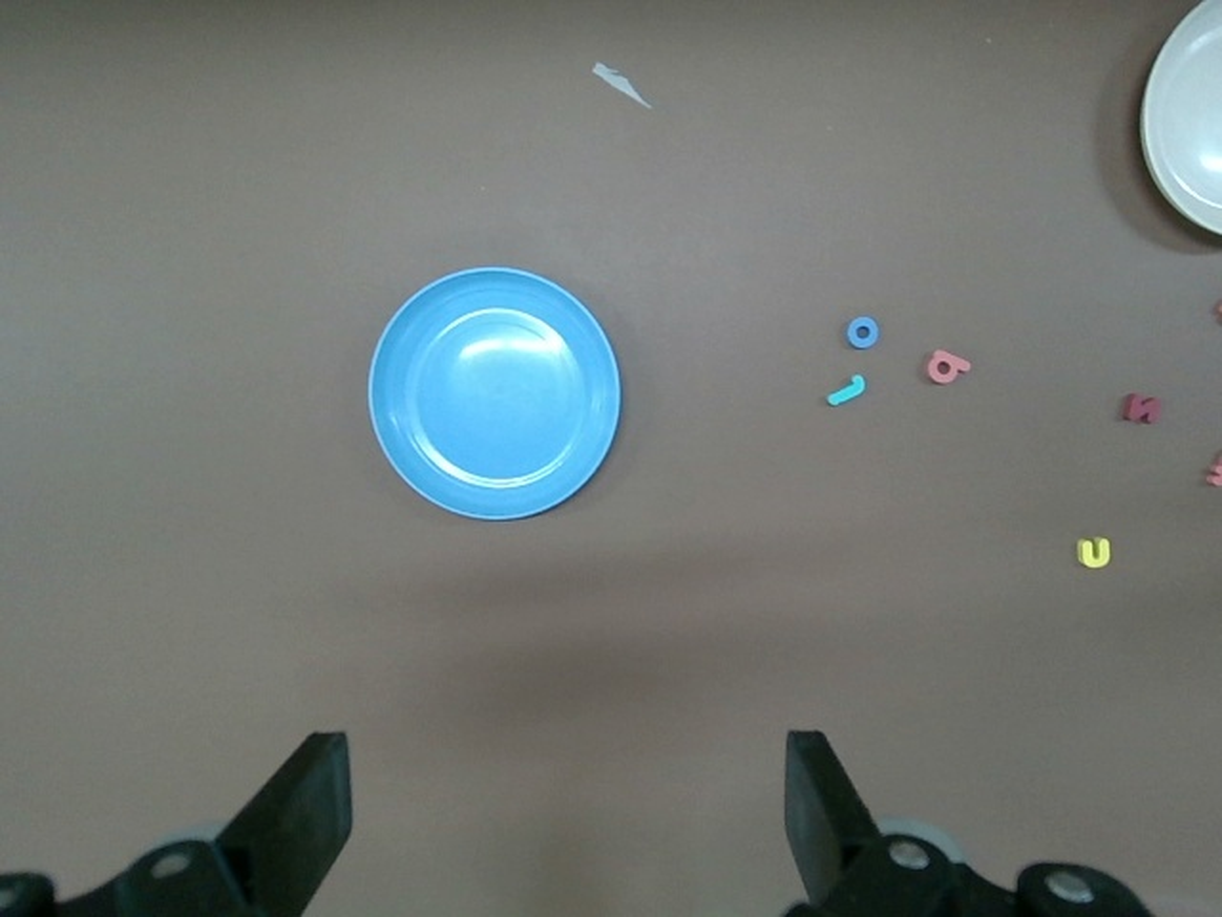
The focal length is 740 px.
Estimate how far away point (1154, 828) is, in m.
0.66
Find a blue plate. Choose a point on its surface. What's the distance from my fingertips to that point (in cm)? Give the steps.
Where the fingertips would meet: pixel (570, 746), depth ≈ 16.4 cm
Blue plate: pixel (493, 377), depth ≈ 60.1 cm
Forward = object depth − fingertip depth = 60.1 − 16.4 = 43.7 cm
Right of the fingertips ≈ -9.0 cm
Down from the fingertips ≈ -13.5 cm
Distance = √(forward² + right² + down²) = √(43.7² + (-9.0)² + (-13.5)²) = 46.6 cm
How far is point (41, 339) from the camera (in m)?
0.60
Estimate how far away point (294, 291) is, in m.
0.60
